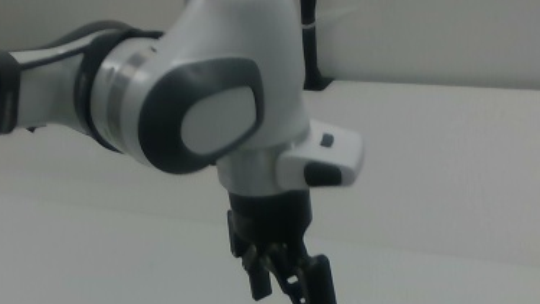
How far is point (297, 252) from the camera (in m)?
0.81
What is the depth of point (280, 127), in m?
0.73
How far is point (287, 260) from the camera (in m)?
0.80
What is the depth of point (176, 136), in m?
0.66
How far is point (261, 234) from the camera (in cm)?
78.9
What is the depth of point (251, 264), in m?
0.87
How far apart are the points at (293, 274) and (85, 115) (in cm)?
24.9
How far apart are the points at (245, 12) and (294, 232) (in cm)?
21.1
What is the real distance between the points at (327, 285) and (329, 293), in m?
0.008
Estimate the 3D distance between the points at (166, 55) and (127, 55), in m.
0.04
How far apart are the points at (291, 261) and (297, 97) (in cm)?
15.4
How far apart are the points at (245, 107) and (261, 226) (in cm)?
14.1
